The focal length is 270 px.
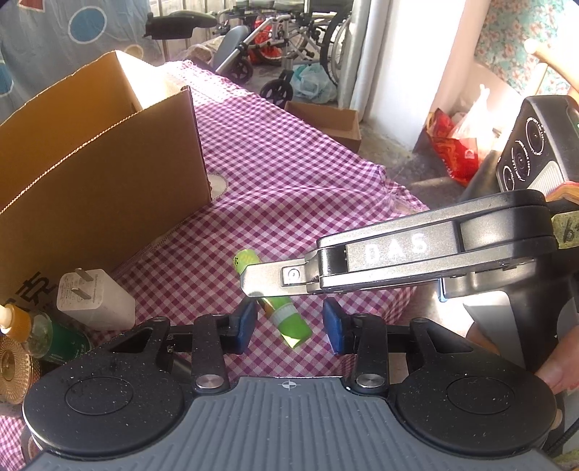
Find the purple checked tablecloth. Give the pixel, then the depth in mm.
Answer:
(290, 174), 248 mm

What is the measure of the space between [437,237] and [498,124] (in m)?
1.326

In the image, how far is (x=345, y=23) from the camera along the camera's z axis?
86.7 centimetres

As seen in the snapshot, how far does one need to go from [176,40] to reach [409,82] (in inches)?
49.17

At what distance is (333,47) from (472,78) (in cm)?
70.3

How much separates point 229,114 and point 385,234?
0.287 metres

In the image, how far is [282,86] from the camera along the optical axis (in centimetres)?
100.4

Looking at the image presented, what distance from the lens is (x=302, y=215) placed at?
0.222 m

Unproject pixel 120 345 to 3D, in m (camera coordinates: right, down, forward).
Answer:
(-0.057, 0.036, 0.073)

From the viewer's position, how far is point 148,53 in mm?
1049

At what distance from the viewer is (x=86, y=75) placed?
198 millimetres

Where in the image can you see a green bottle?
(54, 339)

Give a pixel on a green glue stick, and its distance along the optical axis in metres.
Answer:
(286, 319), 0.138 metres

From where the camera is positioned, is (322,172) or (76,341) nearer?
(76,341)

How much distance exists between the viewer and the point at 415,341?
0.264 feet

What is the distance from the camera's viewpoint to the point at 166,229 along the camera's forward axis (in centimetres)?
20.4

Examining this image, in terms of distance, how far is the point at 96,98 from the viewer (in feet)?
0.740

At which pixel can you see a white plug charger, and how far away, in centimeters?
(94, 301), 12.6 centimeters

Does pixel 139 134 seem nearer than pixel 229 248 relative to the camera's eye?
Yes

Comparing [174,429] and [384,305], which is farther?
[384,305]

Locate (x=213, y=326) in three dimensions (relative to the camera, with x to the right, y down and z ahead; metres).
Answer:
(-0.028, 0.031, 0.091)

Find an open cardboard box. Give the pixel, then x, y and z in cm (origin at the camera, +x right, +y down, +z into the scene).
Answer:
(101,188), at (-11.4, -3.0, 13.3)
